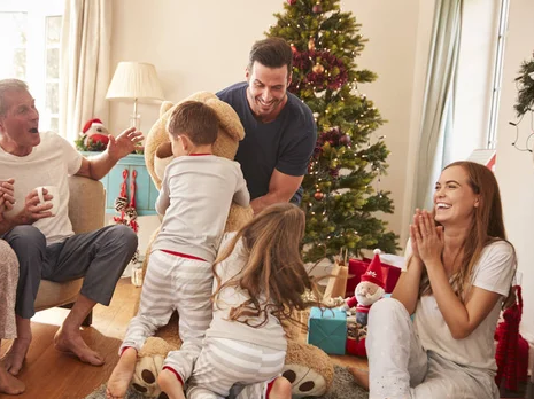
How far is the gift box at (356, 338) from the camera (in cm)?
249.8
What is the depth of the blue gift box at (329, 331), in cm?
246.1
